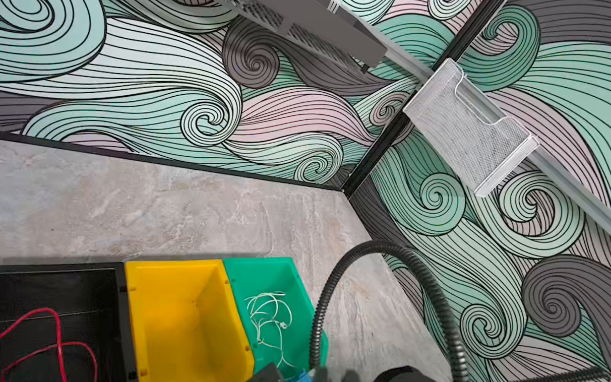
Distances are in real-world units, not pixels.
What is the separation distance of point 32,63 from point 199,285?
391 millimetres

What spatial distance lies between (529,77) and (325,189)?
550 mm

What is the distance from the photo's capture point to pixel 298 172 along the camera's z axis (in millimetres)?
941

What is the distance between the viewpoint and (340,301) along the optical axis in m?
0.675

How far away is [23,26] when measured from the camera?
49.6 centimetres

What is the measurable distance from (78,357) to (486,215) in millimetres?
763

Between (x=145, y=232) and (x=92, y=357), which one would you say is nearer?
(x=92, y=357)

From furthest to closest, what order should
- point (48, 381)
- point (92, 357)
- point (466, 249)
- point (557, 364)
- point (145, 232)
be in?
point (466, 249), point (557, 364), point (145, 232), point (92, 357), point (48, 381)

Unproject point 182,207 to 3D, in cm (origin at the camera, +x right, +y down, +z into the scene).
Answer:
(-21.7, 2.8, 62.7)

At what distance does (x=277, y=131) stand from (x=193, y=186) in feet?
0.768

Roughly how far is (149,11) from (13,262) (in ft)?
1.214

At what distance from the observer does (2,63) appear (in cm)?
51.3

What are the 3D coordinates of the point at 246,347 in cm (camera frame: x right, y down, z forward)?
(-6.9, 17.5, 41.3)

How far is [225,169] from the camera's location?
0.802 metres

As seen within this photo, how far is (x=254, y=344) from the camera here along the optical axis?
42.0 cm

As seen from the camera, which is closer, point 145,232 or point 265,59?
point 145,232

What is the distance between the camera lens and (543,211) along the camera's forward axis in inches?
26.22

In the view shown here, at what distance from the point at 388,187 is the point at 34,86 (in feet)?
2.563

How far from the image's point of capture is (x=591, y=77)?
618 millimetres

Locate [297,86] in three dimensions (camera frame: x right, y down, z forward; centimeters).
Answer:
(-1.5, -21.3, 74.6)

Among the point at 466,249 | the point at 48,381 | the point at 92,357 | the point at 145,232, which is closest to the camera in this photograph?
the point at 48,381

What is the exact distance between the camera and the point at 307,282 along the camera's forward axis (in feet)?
2.176
